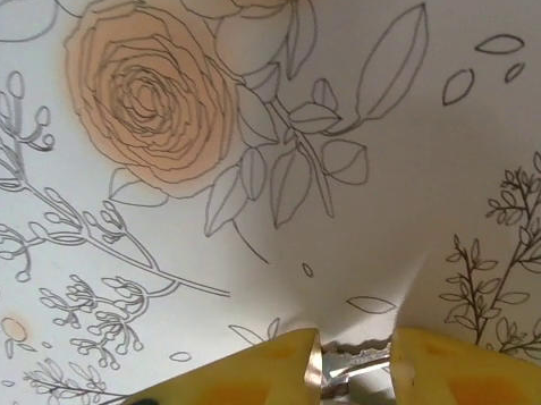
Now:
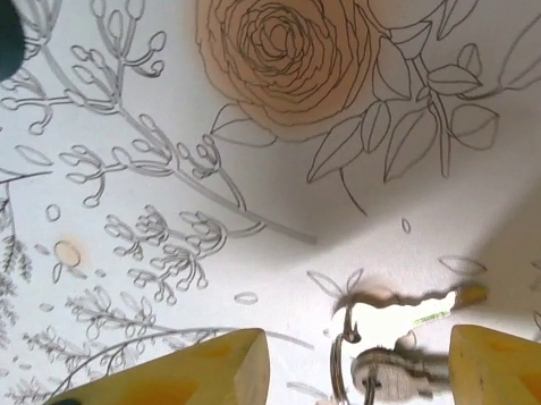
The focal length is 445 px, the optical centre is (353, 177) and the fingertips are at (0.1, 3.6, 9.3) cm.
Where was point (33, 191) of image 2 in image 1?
out of view
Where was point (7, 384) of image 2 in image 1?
out of view
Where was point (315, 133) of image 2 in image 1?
[201, 187]
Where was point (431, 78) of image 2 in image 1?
[293, 119]
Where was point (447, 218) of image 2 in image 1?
[344, 258]
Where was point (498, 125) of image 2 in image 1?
[368, 157]
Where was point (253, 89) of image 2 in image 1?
[136, 151]
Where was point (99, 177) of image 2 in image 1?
[23, 252]
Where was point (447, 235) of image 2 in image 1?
[349, 275]
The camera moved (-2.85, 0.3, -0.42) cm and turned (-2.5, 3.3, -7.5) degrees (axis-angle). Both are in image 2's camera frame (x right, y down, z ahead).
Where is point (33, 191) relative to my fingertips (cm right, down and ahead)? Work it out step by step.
Match in image 1: out of view, so can't triangulate
Estimated depth ≈ 12.4 cm
Right of the camera ≈ -9.1 cm
Down from the camera ≈ 0.4 cm
Offset = (right, down, depth) - fingertips = (-9.1, 0.4, 12.4) - (0.1, 3.6, 9.3) = (-9.2, -3.2, 3.1) cm
Between the fingers? no
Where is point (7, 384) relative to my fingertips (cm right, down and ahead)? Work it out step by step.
Match in image 1: out of view, so can't triangulate
Estimated depth ≈ 16.9 cm
Right of the camera ≈ -13.4 cm
Down from the camera ≈ 7.9 cm
Offset = (right, down, depth) - fingertips = (-13.4, 7.9, 16.9) - (0.1, 3.6, 9.3) = (-13.5, 4.3, 7.6) cm
Between the fingers? no
